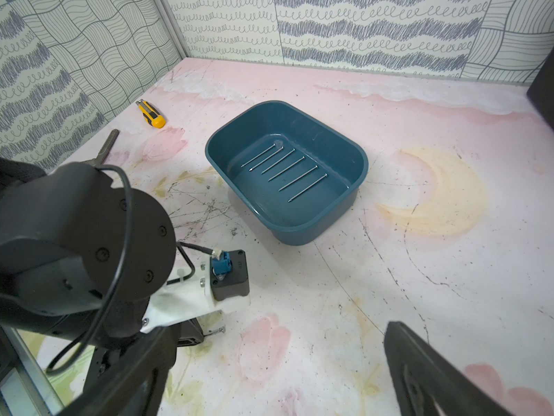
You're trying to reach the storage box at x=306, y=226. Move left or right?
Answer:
Right, I think.
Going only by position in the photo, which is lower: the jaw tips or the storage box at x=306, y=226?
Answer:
The jaw tips are lower in the photo.
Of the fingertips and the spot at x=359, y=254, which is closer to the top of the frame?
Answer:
The spot at x=359, y=254 is closer to the top edge than the fingertips.
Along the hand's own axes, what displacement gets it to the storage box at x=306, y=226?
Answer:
You'd move 33 mm right, 52 mm down and 164 mm forward.
